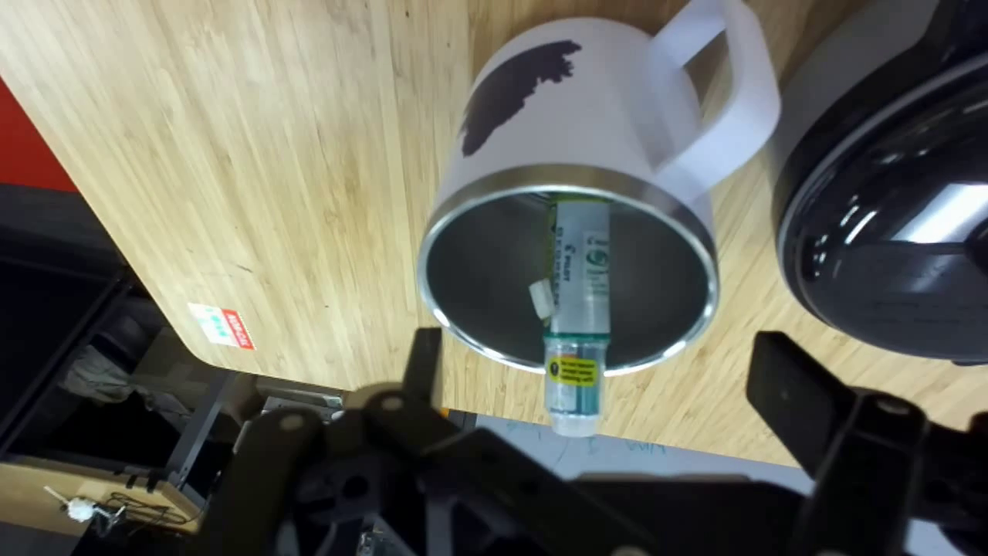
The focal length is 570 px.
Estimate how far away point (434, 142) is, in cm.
24.9
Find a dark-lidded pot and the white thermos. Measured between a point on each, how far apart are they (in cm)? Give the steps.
Dark-lidded pot: pixel (895, 224), depth ≈ 16.6 cm
White thermos: pixel (595, 116), depth ≈ 14.9 cm
Difference in the image plane ≈ 9.5 cm
Depth difference = 16.6 - 14.9 = 1.7 cm
Straight-line distance = √(difference in the image plane² + depth difference²) = √(9.5² + 1.7²) = 9.7 cm
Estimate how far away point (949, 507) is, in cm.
11.3
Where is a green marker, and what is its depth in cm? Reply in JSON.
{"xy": [579, 301], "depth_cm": 17.9}
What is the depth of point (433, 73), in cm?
22.3
